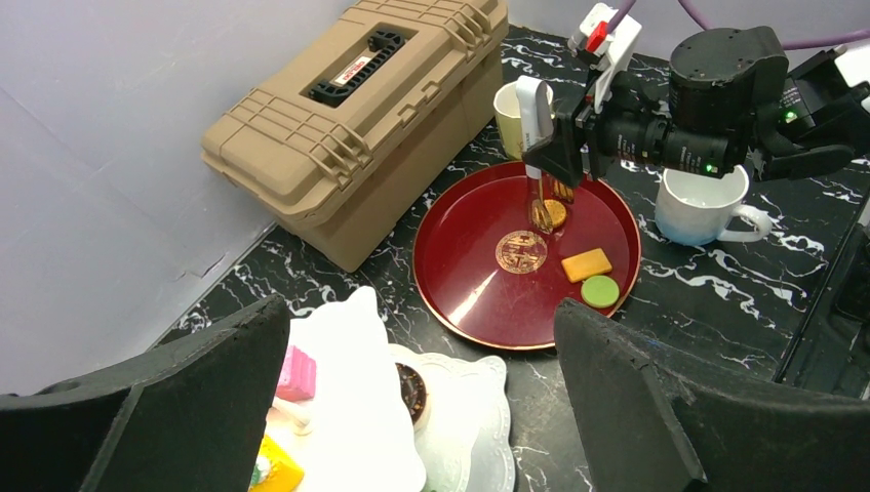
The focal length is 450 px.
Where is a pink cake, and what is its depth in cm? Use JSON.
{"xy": [297, 374], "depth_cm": 29.4}
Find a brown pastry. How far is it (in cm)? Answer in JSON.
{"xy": [413, 392], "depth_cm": 39.1}
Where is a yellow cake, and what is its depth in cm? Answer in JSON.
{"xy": [272, 473], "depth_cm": 25.8}
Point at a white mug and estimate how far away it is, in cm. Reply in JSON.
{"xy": [702, 205], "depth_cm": 52.8}
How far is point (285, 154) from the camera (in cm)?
52.7
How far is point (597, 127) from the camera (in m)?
0.405
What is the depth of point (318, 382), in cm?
31.4
